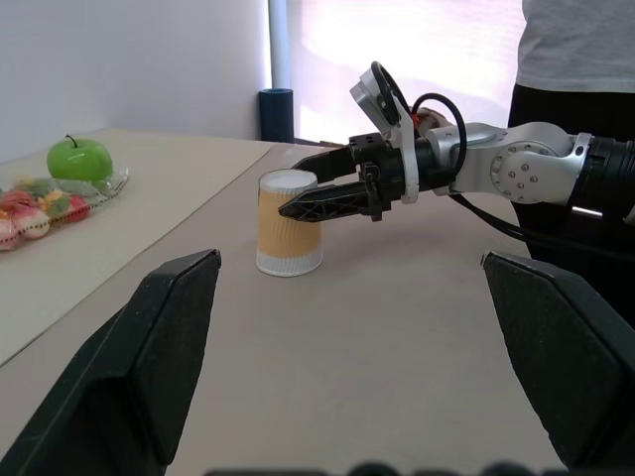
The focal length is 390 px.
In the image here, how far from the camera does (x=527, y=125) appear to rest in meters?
0.32

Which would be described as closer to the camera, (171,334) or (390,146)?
(171,334)

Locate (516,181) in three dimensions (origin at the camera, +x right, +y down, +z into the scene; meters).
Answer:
(0.165, -0.047, 0.322)

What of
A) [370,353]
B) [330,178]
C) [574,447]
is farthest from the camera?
[330,178]

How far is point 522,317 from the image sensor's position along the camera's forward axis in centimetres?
8.4

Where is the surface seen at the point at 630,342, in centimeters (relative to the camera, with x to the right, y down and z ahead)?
(4.9, 1.6, 6.1)

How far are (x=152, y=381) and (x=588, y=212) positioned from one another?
0.36 m

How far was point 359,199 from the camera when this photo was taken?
0.33 m

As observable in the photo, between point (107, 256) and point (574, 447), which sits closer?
point (574, 447)

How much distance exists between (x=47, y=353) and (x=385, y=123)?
1.053ft

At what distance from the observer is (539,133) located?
0.31 m

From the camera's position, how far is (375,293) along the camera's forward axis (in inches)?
13.42

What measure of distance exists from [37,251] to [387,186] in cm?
36.2

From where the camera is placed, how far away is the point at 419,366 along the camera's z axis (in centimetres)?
26.9

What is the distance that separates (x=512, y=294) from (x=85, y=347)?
8.6cm

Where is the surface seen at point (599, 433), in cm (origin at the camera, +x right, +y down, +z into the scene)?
(4.5, 3.1, 6.1)

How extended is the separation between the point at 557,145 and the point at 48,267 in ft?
1.53

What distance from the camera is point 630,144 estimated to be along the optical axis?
0.964 feet

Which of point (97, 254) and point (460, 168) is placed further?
point (97, 254)

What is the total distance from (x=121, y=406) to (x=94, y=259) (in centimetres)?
38.3

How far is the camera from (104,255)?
399 mm

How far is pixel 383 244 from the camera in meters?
0.41

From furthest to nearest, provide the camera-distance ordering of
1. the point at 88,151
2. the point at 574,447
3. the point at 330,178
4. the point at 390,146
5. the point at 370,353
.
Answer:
the point at 88,151 → the point at 330,178 → the point at 390,146 → the point at 370,353 → the point at 574,447
